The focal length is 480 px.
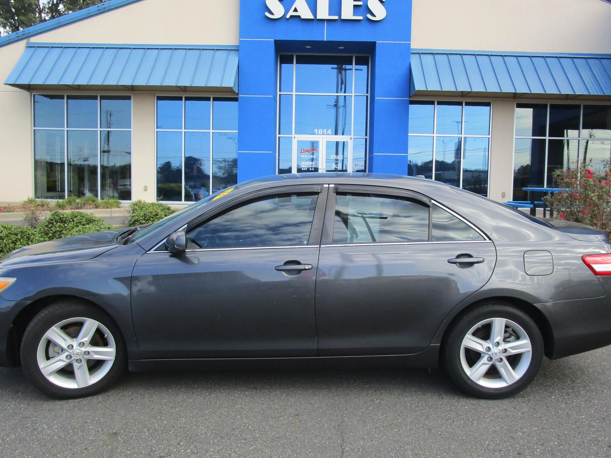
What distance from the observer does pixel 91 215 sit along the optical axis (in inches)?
323

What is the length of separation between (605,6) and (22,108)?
19.1 meters

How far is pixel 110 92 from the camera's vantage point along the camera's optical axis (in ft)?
52.1

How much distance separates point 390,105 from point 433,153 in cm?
216

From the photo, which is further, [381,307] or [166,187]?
[166,187]

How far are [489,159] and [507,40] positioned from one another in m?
3.82

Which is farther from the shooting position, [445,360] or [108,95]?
[108,95]

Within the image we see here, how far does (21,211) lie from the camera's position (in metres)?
14.3

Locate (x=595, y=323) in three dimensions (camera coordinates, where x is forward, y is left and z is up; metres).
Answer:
(3.40, -2.08, -0.68)

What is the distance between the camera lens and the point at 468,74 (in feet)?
48.1

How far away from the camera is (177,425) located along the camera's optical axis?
3130 millimetres

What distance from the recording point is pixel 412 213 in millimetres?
3548

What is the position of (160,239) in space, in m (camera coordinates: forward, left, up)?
(3.48, 1.03, -0.08)

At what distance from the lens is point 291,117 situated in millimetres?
16491

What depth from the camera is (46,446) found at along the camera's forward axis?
2914 mm

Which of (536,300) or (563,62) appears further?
(563,62)

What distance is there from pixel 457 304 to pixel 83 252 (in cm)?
269

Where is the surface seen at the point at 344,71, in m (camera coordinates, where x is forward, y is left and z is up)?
(16.41, -1.35, 5.41)

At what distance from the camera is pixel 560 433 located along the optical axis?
298cm

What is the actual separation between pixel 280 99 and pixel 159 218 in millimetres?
8961

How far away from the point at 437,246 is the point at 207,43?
14.2m
